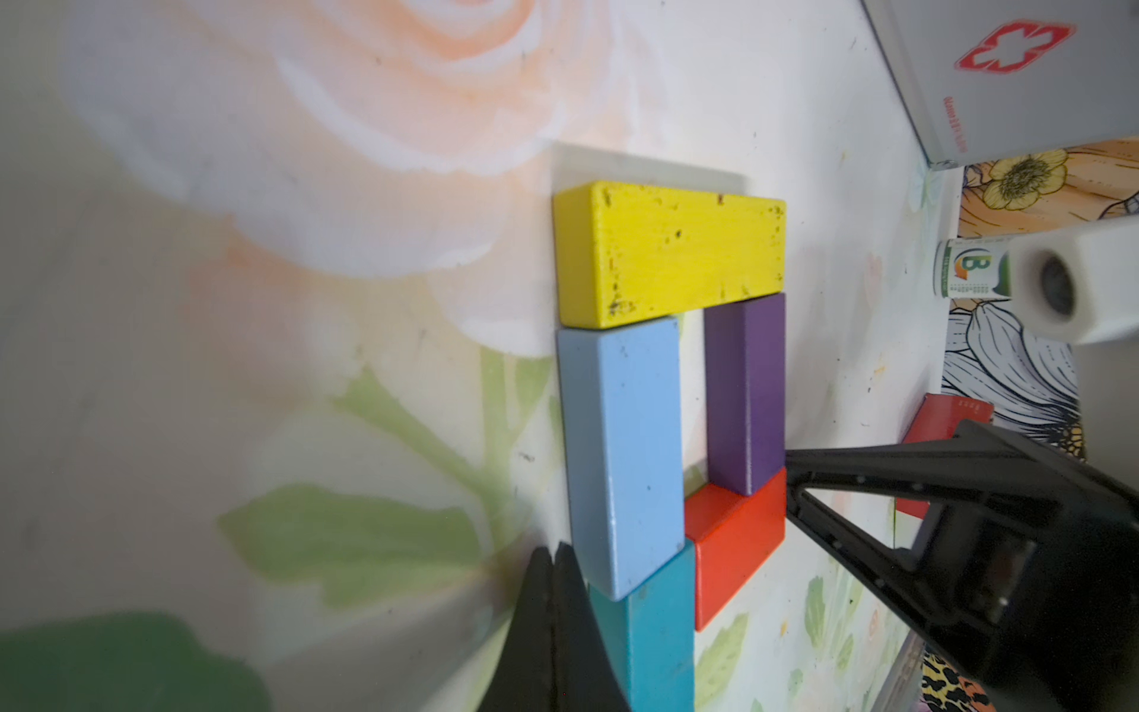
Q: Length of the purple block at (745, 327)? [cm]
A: 6.2 centimeters.
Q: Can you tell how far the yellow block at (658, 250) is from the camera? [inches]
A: 3.7 inches.
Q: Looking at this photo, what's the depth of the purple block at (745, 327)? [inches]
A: 4.9 inches.
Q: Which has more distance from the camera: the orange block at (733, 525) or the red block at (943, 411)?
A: The red block.
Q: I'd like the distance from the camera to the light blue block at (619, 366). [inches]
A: 3.6 inches.
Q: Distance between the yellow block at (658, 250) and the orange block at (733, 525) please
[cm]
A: 9.0 centimeters.
